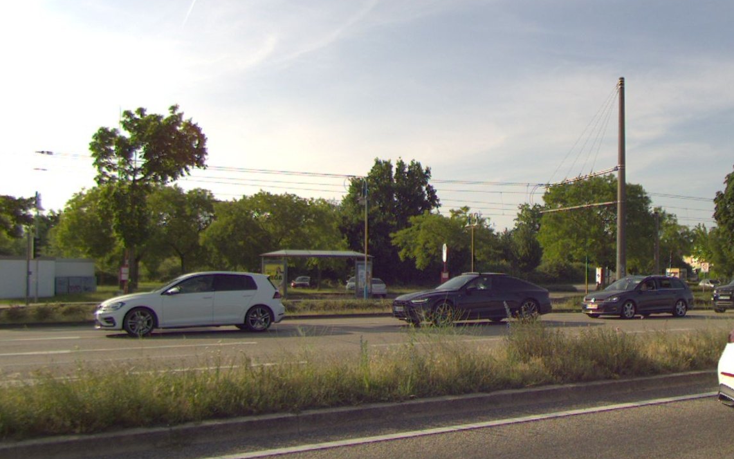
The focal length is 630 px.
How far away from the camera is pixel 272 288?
16057 millimetres

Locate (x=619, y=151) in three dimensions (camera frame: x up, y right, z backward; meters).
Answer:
(4.01, 13.56, -32.92)

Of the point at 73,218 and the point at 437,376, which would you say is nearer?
the point at 437,376

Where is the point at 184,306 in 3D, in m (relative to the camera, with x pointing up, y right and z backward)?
(-1.70, -4.11, -14.98)

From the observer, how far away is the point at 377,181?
7973 centimetres

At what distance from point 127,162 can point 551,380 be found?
1810cm

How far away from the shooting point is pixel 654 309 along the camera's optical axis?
2087cm

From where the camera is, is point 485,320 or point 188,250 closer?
point 485,320

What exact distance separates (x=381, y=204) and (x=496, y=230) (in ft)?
92.4

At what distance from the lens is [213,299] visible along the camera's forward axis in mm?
15240

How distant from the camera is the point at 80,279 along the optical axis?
50683 millimetres

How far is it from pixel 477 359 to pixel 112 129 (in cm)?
1795

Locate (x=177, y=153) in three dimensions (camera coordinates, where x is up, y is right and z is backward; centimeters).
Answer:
(227, -588, -2089)

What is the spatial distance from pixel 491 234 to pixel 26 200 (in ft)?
115

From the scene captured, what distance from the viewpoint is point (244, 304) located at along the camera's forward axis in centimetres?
1552

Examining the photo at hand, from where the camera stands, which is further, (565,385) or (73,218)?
(73,218)

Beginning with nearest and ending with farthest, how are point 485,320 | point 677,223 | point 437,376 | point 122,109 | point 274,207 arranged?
point 437,376 < point 485,320 < point 122,109 < point 274,207 < point 677,223

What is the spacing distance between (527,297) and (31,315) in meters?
14.8

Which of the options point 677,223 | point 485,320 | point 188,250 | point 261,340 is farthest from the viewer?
point 677,223

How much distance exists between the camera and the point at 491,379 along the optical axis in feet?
21.6

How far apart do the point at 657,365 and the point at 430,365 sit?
9.07ft

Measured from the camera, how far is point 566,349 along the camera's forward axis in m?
7.68

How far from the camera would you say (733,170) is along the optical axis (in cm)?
3196
